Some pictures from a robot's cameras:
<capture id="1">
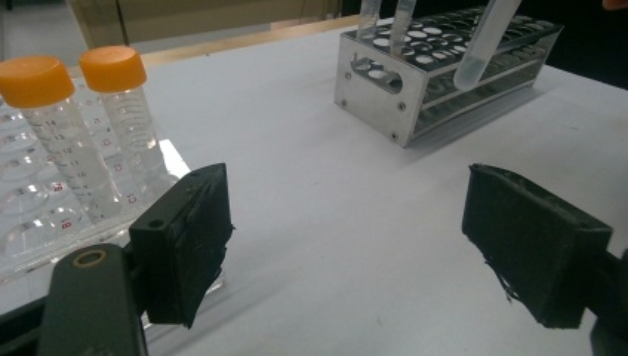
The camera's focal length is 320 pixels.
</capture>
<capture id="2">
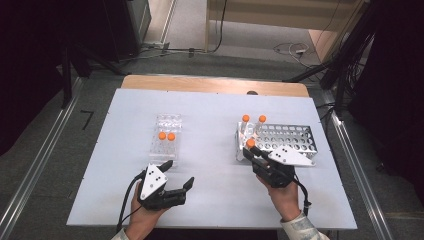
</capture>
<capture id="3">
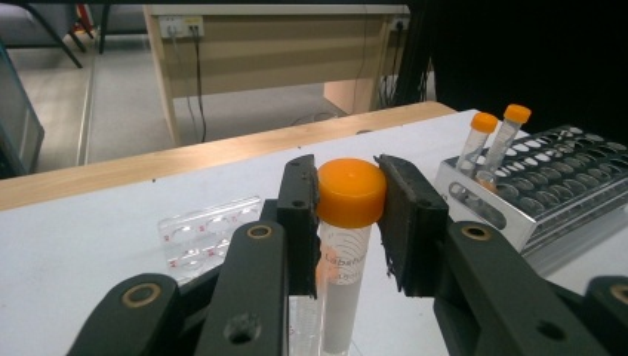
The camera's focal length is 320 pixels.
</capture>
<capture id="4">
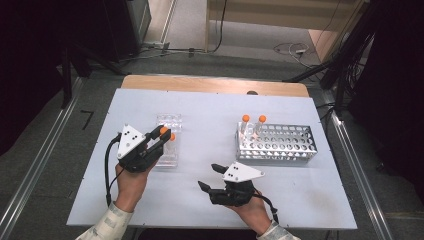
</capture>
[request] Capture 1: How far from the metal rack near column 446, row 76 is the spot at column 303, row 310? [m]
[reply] 0.216
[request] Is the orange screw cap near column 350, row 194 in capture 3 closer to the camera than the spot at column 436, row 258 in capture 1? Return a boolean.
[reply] true
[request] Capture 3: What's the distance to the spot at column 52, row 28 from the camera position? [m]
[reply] 2.624
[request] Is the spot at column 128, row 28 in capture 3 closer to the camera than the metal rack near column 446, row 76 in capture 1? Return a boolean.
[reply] false
